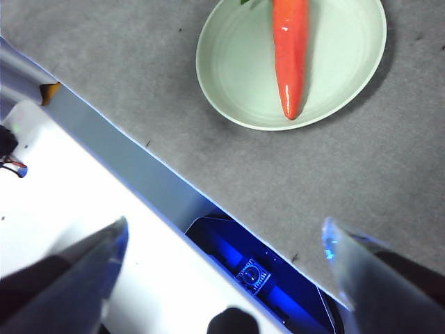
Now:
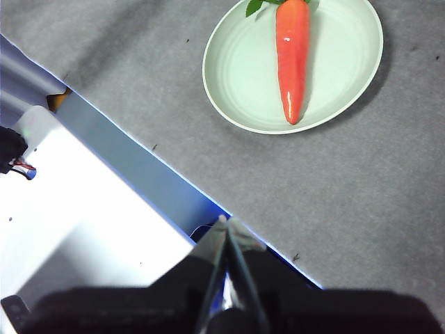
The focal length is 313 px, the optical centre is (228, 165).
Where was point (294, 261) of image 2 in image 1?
[293, 261]
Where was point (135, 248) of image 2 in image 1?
[131, 248]
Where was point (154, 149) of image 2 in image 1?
[147, 146]
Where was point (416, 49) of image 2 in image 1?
[421, 38]
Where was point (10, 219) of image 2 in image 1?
[3, 218]
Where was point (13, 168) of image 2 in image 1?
[4, 165]
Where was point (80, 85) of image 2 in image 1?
[69, 78]
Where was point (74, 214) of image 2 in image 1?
[67, 214]
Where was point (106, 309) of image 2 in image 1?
on the gripper
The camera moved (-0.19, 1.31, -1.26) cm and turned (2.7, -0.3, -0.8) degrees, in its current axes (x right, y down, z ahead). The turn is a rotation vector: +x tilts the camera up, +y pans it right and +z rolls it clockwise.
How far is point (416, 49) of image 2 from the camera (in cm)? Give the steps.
Match in image 1: (421, 38)
Lens distortion: small
Corrected for the turn = (421, 38) rotated by (-2.7, 0.3, 0.8) degrees = (421, 57)
Parallax in y = 57 - 49 = 8 px, too small to triangulate
Depth by eye ≈ 32.9 cm
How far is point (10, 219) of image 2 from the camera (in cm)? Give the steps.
Match in image 1: (3, 218)
Lens distortion: small
Corrected for the turn = (3, 218) rotated by (-2.7, 0.3, 0.8) degrees = (3, 230)
Parallax in y = 230 - 219 = 11 px
Pixels from centre = 230 - 165 = 65 px
Depth = (focal length · move down - pixels from centre · move ahead) / parallax = (313 · 1.31 - 65 · (-1.26)) / 11 = (410.03 - (-81.9)) / 11 = 491.93 / 11 = 44.7 cm
